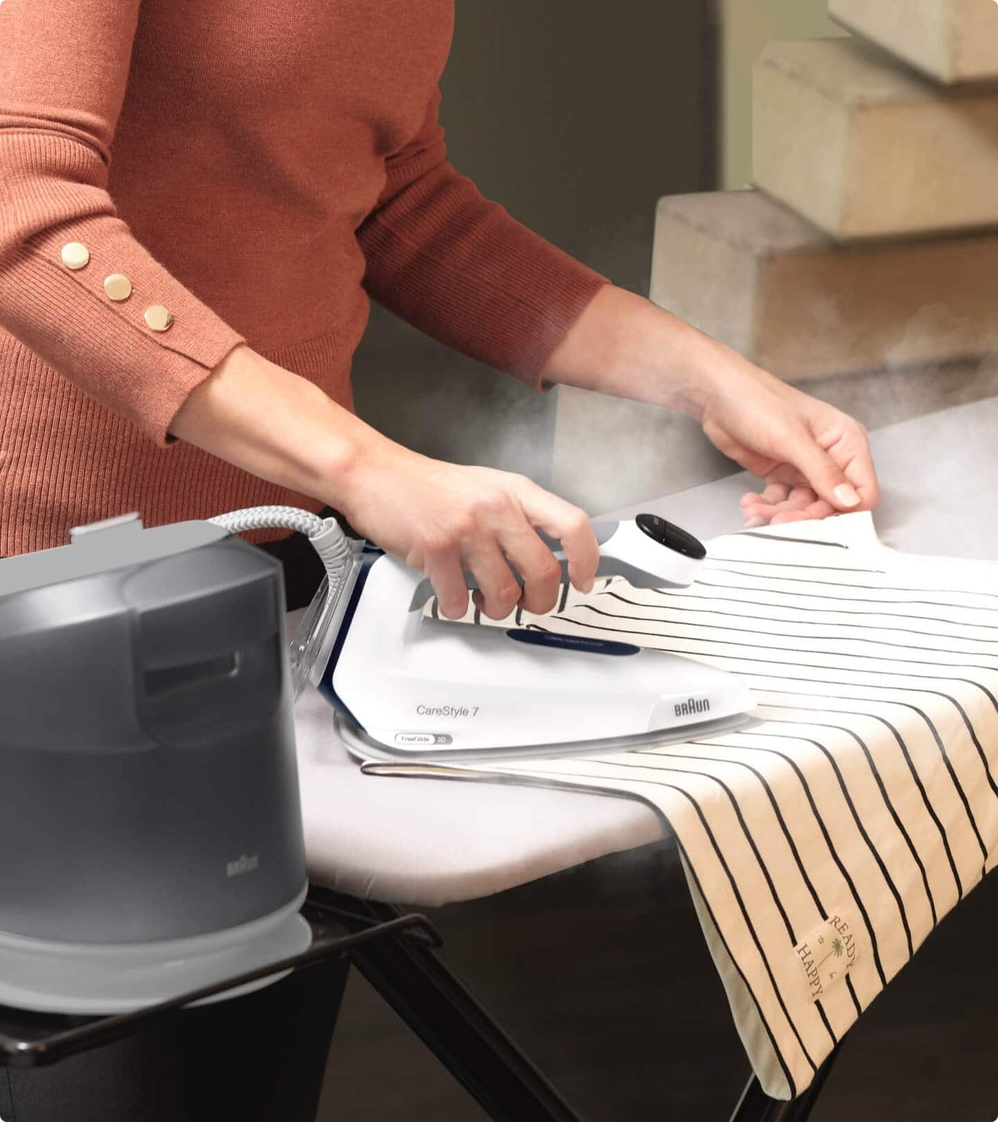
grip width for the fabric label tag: 4 centimeters
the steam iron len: 28 centimeters
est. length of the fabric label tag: 5 centimeters
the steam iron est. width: 14 centimeters
